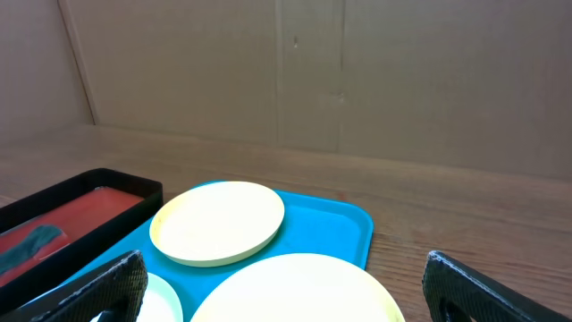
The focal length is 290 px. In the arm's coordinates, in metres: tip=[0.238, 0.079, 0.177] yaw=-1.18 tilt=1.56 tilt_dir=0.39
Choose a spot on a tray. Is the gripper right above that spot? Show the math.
Tray: at (344, 223)
Where the gripper would land: below the picture
Offset right in the picture ≈ 0.075 m
Offset up in the picture ≈ 0.257 m
Picture right, in the arm's axes = (cos(yaw), sin(yaw)) = (cos(-1.18), sin(-1.18)) = (0.381, -0.925)
Picture up, in the arm's axes = (-sin(yaw), cos(yaw)) = (0.925, 0.381)
Move = offset right × picture right + offset up × picture up = 0.075 × (0.381, -0.925) + 0.257 × (0.925, 0.381) = (0.266, 0.029) m
Goal = tip + move = (0.238, 0.079) + (0.266, 0.029) = (0.504, 0.108) m
Length of the move = √(0.266² + 0.029²) = 0.268 m
Lined up (within 0.02 m)? 0.268 ≥ 0.02, so no
